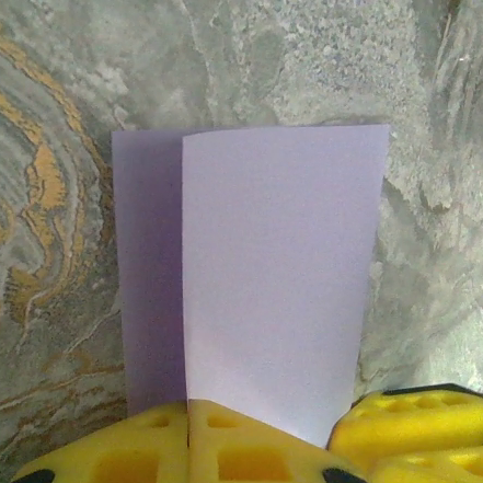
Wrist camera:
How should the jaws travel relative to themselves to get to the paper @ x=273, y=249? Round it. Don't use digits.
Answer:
Right by two centimetres / up by three centimetres / forward by three centimetres
